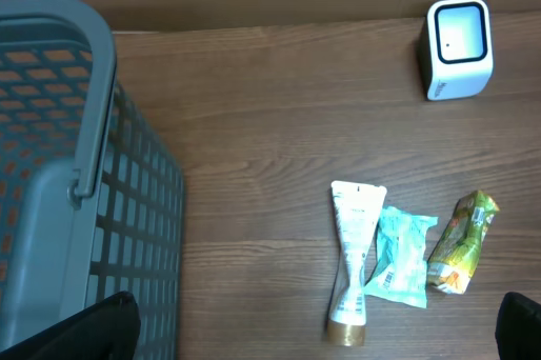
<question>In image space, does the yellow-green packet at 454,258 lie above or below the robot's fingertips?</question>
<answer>Above</answer>
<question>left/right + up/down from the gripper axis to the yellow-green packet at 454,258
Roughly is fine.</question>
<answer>Right 18 cm / down 19 cm</answer>
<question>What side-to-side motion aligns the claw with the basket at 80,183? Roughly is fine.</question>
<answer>Left 15 cm</answer>
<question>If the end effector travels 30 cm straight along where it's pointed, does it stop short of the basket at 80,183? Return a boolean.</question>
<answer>False</answer>
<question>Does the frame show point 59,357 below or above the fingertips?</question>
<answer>Below</answer>
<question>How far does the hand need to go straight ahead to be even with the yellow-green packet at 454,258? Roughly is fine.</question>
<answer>Approx. 27 cm</answer>
